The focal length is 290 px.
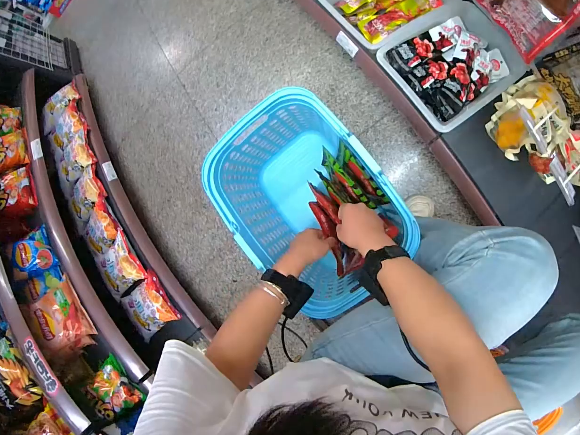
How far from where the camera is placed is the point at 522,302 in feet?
0.858

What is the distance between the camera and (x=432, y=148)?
651 mm

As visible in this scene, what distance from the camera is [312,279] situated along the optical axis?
690 mm

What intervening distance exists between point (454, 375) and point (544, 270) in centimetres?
17.7

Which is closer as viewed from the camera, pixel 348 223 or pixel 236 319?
pixel 236 319

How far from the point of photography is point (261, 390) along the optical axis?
0.306 m

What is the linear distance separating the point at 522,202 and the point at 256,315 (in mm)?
699

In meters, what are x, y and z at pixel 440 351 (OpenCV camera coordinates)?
(0.161, 0.155, 0.271)

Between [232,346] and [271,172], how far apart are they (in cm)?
56.3

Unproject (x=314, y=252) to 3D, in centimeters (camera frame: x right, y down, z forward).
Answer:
(4.2, 6.2, 51.2)

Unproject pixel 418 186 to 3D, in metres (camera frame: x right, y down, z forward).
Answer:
(0.360, -0.088, 0.760)

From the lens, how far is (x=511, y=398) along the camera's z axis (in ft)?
0.628

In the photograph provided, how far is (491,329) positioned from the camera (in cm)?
28.7

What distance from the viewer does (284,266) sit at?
475 mm

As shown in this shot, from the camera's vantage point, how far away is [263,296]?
421 mm

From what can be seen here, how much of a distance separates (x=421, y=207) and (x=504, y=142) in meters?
0.296

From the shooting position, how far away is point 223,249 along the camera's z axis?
36.22 inches

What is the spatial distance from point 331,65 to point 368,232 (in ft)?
1.931

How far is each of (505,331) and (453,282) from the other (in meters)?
0.105
